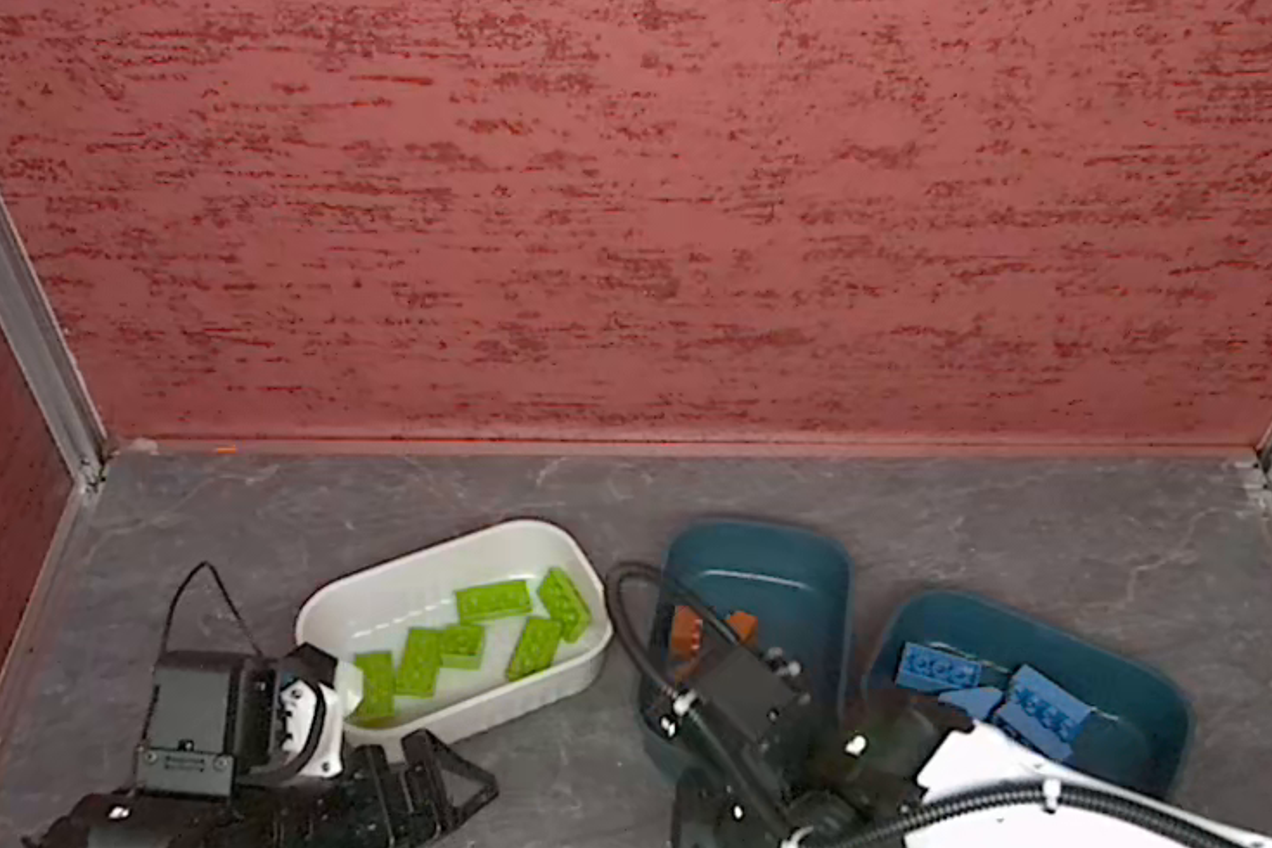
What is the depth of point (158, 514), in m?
1.193
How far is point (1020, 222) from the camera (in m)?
1.085
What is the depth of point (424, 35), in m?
0.949
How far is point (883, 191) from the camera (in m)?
1.052
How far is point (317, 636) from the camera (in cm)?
104.4
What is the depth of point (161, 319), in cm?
116.7
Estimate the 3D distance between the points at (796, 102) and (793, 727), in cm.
56.6
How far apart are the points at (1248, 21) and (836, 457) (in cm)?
50.3
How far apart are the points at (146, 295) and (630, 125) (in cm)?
47.8
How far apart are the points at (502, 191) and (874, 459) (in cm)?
45.5
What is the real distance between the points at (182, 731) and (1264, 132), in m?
0.943
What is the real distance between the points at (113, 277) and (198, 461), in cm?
19.7
